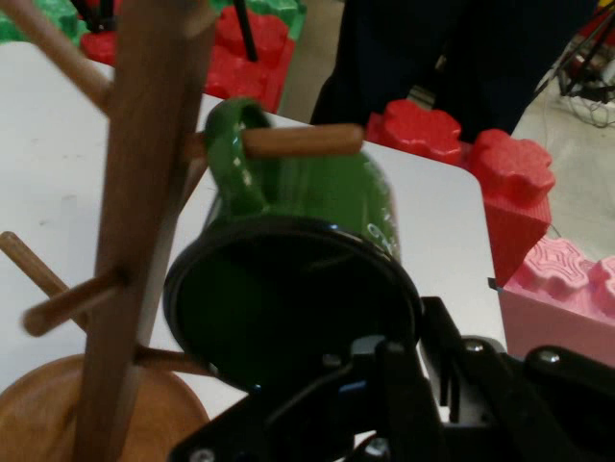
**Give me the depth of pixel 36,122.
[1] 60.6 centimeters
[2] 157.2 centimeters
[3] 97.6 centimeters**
[1] 60.6 centimeters

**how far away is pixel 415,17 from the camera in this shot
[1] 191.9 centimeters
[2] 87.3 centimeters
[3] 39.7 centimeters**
[2] 87.3 centimeters

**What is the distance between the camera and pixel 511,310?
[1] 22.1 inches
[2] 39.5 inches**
[2] 39.5 inches

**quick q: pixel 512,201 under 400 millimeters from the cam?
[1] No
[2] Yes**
[1] No

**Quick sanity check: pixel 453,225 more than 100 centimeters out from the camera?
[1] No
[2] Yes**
[1] No

